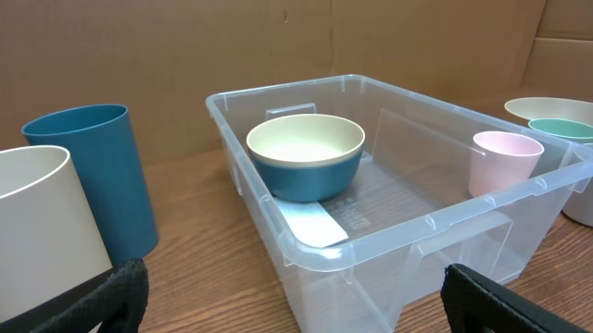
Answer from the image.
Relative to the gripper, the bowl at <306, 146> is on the right.
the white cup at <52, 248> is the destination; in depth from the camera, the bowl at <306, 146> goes closer
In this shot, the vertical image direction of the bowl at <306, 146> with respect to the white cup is up.
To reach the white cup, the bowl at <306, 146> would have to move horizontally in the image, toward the left.
